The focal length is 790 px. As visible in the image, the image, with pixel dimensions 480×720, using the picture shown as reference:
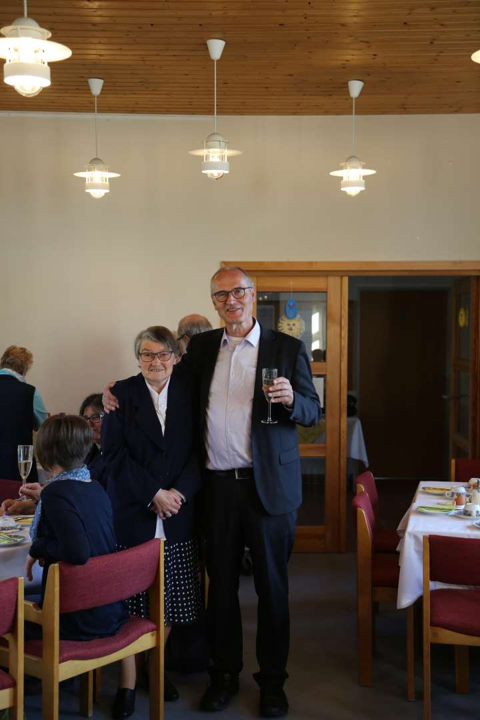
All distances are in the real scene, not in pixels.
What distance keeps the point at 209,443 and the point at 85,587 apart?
3.25ft

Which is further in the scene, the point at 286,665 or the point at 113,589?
the point at 286,665

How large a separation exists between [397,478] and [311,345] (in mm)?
3813

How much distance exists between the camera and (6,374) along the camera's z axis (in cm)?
540

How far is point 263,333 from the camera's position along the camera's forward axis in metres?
3.57

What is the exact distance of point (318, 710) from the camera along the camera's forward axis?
3.55 m

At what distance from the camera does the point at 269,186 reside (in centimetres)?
634

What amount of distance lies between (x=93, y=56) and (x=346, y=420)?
3397 millimetres

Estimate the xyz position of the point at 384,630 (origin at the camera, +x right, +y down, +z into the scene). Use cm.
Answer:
(84, 157, 459)

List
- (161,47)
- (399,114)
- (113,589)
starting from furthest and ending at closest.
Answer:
(399,114), (161,47), (113,589)

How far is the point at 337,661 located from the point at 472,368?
10.3 feet

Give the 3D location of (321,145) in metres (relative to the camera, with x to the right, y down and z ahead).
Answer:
(0.65, -1.72, 6.33)

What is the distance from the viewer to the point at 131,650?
9.89 feet

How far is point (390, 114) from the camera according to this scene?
6293 mm

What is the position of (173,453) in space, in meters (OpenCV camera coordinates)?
(-0.30, 0.41, 3.51)

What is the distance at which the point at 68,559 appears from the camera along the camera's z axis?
279 centimetres

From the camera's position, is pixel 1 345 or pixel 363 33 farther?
pixel 1 345

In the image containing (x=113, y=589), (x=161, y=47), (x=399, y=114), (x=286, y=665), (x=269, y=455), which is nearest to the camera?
(x=113, y=589)

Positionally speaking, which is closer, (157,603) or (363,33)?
(157,603)

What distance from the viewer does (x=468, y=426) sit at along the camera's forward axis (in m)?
6.62

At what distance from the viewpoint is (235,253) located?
6371 mm

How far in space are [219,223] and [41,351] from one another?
1.75 m

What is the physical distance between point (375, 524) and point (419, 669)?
82 centimetres
